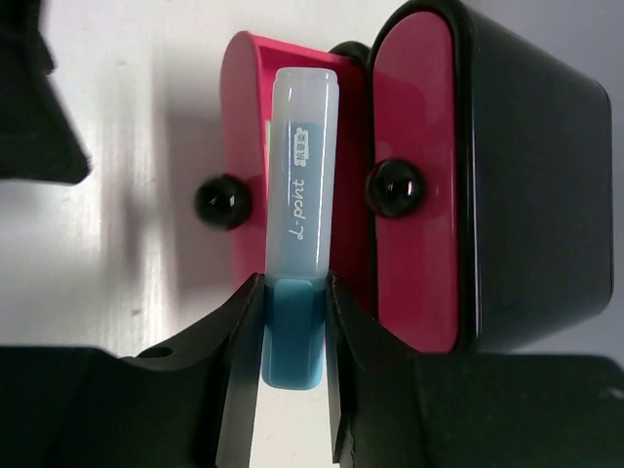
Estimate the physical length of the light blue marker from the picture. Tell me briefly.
Roughly 0.110 metres.

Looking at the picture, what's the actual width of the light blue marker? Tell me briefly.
0.022 metres or so.

